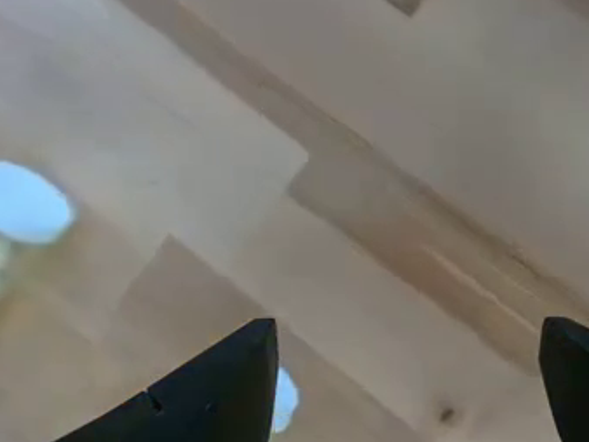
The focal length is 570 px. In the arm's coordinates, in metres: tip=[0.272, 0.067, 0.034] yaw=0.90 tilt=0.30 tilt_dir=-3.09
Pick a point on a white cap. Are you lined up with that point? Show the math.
White cap: at (21, 206)
Spot straight below the gripper: (441, 297)
Gap right in the image ≈ -0.116 m
Gap up in the image ≈ 0.024 m
Image right, in the arm's axes = (cos(yaw), sin(yaw)) = (cos(0.90), sin(0.90)) = (0.622, 0.783)
Image up, in the arm's axes = (-sin(yaw), cos(yaw)) = (-0.783, 0.622)
Move = gap right * image right + gap up * image up = -0.116 * (0.622, 0.783) + 0.024 * (-0.783, 0.622) = (-0.091, -0.076) m
New position = tip + move = (0.272, 0.067) + (-0.091, -0.076) = (0.181, -0.009) m
Length of the move = sqrt((-0.091)^2 + (-0.076)^2) = 0.119 m
Lined up (within 0.02 m)? 0.119 >= 0.02, so no
